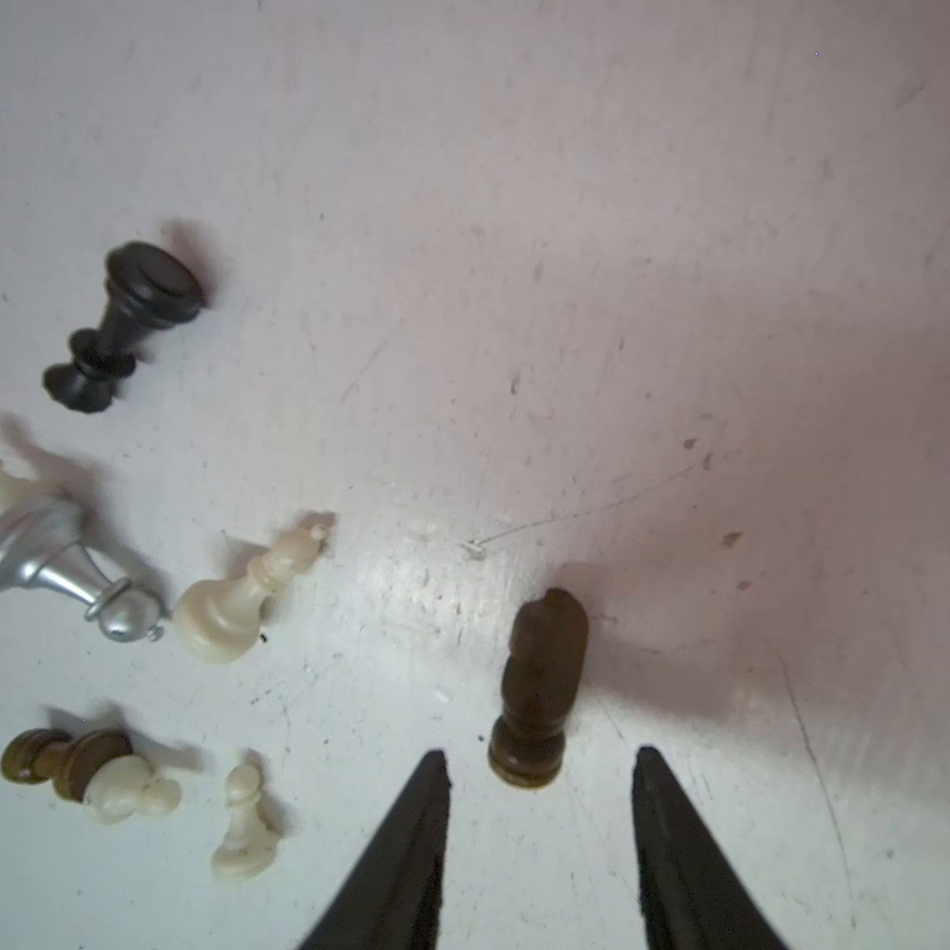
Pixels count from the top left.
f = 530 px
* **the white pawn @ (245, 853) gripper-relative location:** Left 8.1cm; down 6.1cm; forward 2.2cm.
